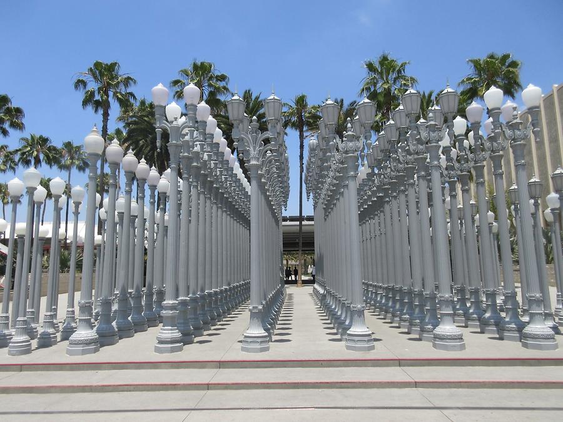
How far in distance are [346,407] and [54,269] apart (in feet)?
32.5

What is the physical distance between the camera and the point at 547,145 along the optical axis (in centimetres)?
4275

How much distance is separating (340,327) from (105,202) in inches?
457

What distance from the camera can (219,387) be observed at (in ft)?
23.2

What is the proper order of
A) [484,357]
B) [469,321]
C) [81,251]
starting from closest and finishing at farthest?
[484,357] → [469,321] → [81,251]

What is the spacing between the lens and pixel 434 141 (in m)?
10.3

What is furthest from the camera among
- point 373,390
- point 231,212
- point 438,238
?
point 231,212

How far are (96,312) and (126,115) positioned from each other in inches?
1094

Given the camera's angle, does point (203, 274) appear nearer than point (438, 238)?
No

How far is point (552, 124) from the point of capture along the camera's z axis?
4188 centimetres

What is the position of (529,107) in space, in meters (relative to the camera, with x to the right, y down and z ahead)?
(6.08, -2.55, 10.27)

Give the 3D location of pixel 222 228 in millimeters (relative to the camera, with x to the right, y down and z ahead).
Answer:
(-2301, 682, 16297)

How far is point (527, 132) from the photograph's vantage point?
10.1 metres

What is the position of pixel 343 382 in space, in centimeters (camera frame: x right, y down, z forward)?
(104, 287, 700)

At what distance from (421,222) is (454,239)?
15.6 ft

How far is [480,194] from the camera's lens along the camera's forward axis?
12.3 metres

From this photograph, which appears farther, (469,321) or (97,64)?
(97,64)

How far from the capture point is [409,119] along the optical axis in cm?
1123

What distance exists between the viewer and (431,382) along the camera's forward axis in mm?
6918

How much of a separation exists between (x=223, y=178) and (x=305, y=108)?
83.9 ft

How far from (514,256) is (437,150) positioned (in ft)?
104

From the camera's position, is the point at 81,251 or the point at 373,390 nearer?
the point at 373,390

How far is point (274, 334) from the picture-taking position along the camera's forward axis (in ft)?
38.3
